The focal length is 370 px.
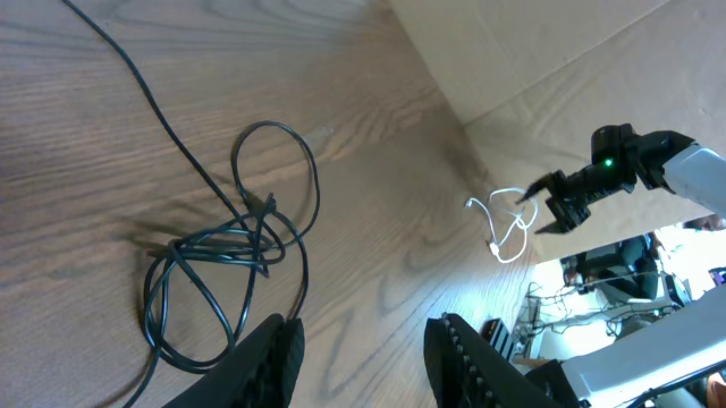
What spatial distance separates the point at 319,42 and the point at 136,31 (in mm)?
306

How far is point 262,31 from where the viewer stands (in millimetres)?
549

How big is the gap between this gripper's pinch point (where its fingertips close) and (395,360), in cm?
42.4

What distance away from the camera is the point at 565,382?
0.437 m

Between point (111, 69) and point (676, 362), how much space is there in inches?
25.75

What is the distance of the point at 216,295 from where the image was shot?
0.354 m

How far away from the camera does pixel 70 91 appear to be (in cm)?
33.4

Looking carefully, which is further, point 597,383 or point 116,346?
point 597,383

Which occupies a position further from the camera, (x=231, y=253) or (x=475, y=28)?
(x=475, y=28)

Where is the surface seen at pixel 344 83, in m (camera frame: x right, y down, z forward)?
(-0.037, -0.212, 0.645)

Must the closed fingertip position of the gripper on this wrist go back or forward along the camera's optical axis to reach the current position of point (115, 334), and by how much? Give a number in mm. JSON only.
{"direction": "forward", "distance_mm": 193}

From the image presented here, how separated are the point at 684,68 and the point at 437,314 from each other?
64.8cm

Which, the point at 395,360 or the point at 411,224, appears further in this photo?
the point at 411,224

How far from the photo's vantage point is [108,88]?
0.358 meters

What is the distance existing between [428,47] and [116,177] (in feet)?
2.569

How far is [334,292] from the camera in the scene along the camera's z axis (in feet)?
1.494

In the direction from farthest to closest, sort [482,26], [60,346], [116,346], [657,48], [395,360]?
[482,26] > [657,48] > [395,360] > [116,346] > [60,346]

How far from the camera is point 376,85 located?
0.716 meters

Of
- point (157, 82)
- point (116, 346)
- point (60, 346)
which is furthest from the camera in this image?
point (157, 82)

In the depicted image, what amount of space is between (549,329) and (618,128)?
267.1 cm

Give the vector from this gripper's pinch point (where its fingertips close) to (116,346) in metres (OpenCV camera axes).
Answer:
(-0.195, 0.078, 0.191)

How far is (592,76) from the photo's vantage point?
0.754 m

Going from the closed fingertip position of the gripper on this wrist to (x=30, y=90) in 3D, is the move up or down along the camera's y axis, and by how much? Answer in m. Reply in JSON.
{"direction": "up", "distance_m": 0.132}

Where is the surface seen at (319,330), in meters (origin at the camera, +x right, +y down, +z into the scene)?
(-0.053, 0.144, 0.420)

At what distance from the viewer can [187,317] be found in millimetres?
330

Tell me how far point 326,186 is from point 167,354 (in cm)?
28.1

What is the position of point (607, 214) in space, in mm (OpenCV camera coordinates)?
(555, 23, 838)
